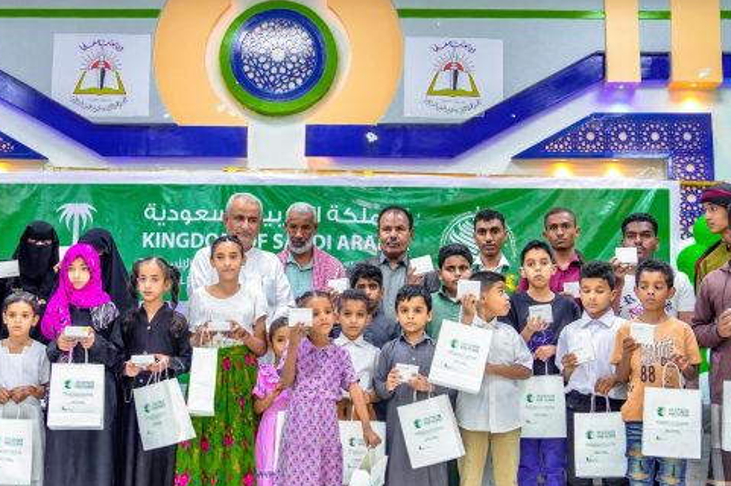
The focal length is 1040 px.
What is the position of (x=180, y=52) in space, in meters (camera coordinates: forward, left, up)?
(7.86, 1.41, 1.45)

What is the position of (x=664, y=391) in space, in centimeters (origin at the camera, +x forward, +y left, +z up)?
(399, -113, -56)

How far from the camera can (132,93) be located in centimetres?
782

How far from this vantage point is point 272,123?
7.89 meters

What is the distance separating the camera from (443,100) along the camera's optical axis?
7.84 metres

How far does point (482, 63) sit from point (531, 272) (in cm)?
375

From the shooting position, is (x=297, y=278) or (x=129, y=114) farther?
(x=129, y=114)

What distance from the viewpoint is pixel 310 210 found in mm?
5192

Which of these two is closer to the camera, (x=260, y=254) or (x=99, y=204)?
(x=260, y=254)

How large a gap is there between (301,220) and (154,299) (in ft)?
3.41

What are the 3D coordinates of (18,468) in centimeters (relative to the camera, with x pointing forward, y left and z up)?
(405, 135, -88)

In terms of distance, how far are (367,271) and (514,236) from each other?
2128mm

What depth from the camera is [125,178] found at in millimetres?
6429

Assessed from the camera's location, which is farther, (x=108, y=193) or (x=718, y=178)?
(x=718, y=178)

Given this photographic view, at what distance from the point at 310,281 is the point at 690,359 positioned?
1.94 metres

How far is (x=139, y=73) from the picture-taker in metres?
7.84

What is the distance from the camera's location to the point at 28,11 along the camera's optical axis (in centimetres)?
793

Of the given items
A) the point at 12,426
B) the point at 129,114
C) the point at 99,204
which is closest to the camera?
the point at 12,426

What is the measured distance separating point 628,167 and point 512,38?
1.35 m

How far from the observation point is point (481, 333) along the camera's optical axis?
4094 mm

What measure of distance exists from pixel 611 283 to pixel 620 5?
4.20 metres

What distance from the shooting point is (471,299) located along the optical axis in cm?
430

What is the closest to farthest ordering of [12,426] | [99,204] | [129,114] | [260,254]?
[12,426], [260,254], [99,204], [129,114]
